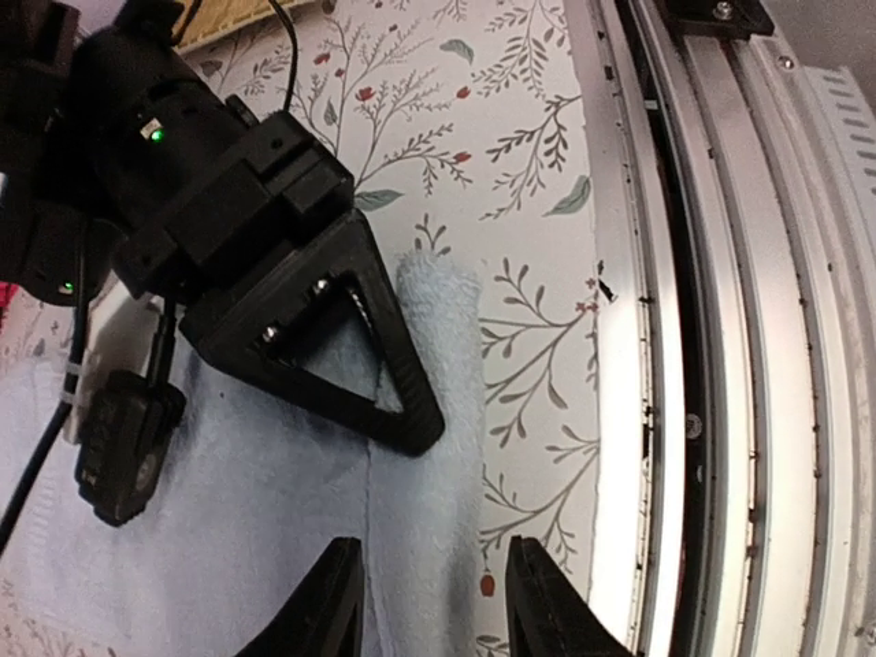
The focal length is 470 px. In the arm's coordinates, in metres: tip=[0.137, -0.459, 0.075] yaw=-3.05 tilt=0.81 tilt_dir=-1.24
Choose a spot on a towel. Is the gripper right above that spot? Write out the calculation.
Towel: at (263, 479)
Spot straight below the gripper: (481, 527)
Gap right in the picture ≈ -0.084 m
Gap up in the picture ≈ 0.015 m
Picture right, in the arm's axes = (cos(yaw), sin(yaw)) = (cos(-3.05), sin(-3.05)) = (-0.996, -0.091)
Picture up, in the arm's axes = (-sin(yaw), cos(yaw)) = (0.091, -0.996)
Move = gap right * picture right + gap up * picture up = -0.084 * (-0.996, -0.091) + 0.015 * (0.091, -0.996) = (0.085, -0.007) m
Target = tip + move = (0.137, -0.459) + (0.085, -0.007) = (0.222, -0.466) m
Distance to move = sqrt(0.085^2 + (-0.007)^2) = 0.085 m
Lined up (within 0.02 m)? 0.085 >= 0.02, so no
